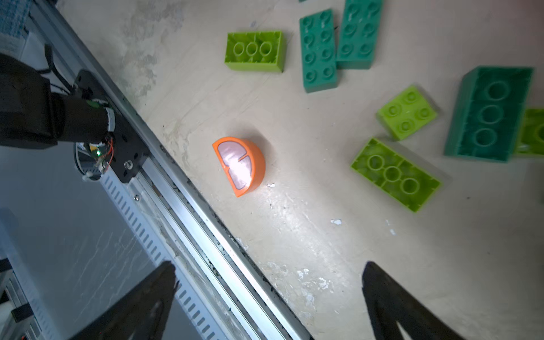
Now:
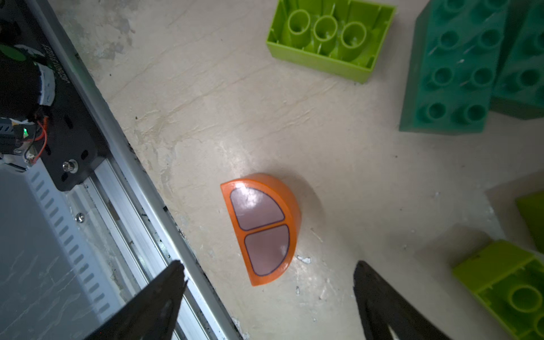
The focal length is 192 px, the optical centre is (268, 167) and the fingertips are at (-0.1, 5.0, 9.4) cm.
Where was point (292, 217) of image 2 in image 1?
[250, 150]
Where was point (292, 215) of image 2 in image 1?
[250, 150]
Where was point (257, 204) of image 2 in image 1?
[232, 149]
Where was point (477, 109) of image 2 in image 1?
[330, 70]
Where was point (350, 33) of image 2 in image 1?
[266, 48]
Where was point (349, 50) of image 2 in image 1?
[266, 56]
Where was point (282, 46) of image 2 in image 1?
[233, 63]
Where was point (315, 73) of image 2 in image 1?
[256, 74]
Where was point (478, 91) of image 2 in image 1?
[328, 61]
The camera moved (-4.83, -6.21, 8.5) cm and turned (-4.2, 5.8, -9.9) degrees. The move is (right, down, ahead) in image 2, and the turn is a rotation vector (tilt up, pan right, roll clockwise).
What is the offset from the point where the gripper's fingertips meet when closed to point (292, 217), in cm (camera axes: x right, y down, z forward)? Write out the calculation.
Same point in image 1: (250, 150)
Lens distortion: small
Corrected for the turn = (250, 150) rotated by (4.2, -5.8, 9.9) degrees = (234, 131)
Shift in y = 131 − 217 = -86 px
Pixels from centre = 131 − 167 = -36 px
Depth = (focal length × move down − pixels from centre × move ahead) / shift = (192 × (-6.21) − (-36) × 8.5) / (-86) = (-1192.32 − (-306)) / (-86) = -886.32 / (-86) = 10.3 cm
Right of the camera ≈ 1.3 cm
Down from the camera ≈ 2.5 cm
Offset = (right, down, depth) − fingertips = (1.3, 2.5, 10.3) − (-0.1, 5.0, 9.4) = (1.4, -2.5, 0.9) cm
Would closing now pinch that exact spot? no
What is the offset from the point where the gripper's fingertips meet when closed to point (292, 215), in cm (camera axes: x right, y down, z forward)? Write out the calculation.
Same point in image 1: (250, 150)
Lens distortion: small
Corrected for the turn = (250, 150) rotated by (4.2, -5.8, 9.9) degrees = (234, 131)
Shift in y = 131 − 215 = -84 px
Pixels from centre = 131 − 167 = -36 px
Depth = (focal length × move down − pixels from centre × move ahead) / shift = (192 × (-6.21) − (-36) × 8.5) / (-84) = (-1192.32 − (-306)) / (-84) = -886.32 / (-84) = 10.6 cm
Right of the camera = (x − centre x) × depth / focal length = (292 − 268) × 10.6 / 192 = 1.3 cm
Down from the camera = (y − centre y) × depth / focal length = (215 − 167) × 10.6 / 192 = 2.6 cm
Offset = (right, down, depth) − fingertips = (1.3, 2.6, 10.6) − (-0.1, 5.0, 9.4) = (1.4, -2.4, 1.2) cm
Would closing now pinch that exact spot? no
